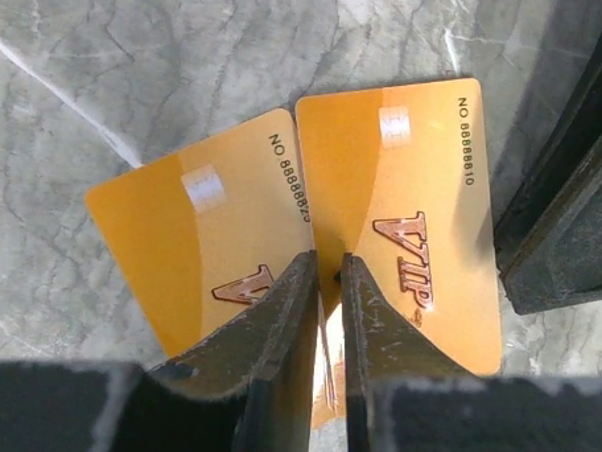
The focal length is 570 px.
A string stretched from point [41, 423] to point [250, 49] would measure 12.2 cm.
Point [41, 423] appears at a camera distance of 3.4 cm.
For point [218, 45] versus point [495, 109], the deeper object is point [495, 109].
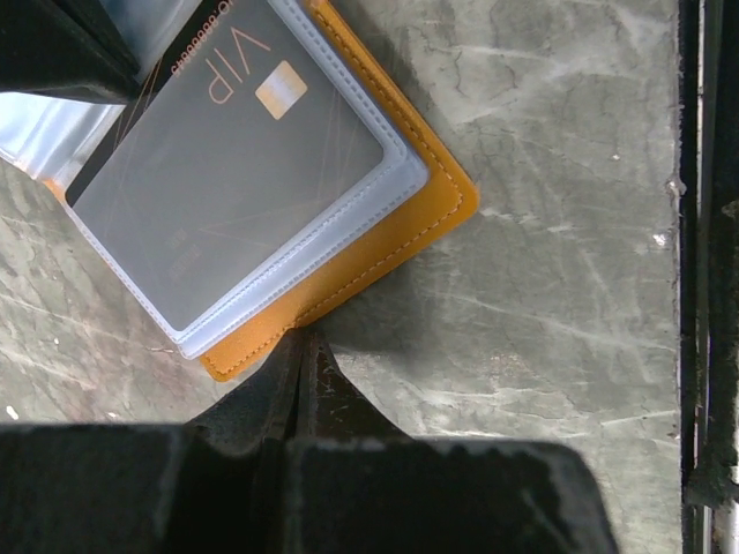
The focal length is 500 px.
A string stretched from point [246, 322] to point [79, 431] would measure 11.6 cm.
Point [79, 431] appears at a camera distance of 3.2 cm.
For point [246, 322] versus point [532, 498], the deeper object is point [246, 322].
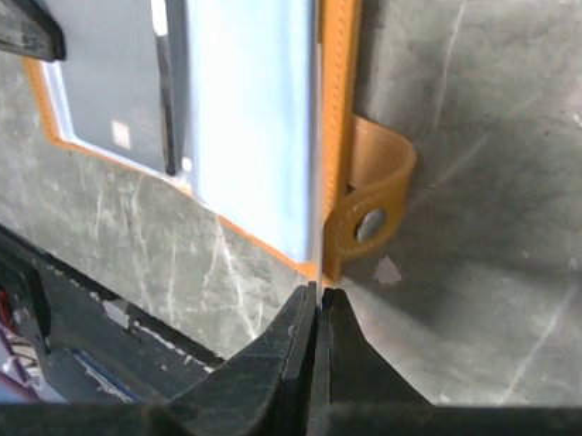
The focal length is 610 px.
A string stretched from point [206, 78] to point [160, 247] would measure 11.5 cm.
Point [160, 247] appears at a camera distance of 29.3 cm.
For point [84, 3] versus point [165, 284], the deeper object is point [165, 284].
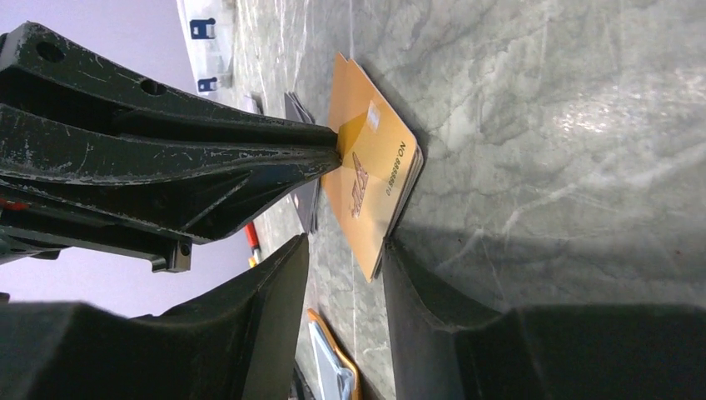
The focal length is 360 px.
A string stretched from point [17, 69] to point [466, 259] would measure 15.8 cm.
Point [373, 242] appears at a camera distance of 16.1 cm.
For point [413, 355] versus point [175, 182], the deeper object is point [175, 182].
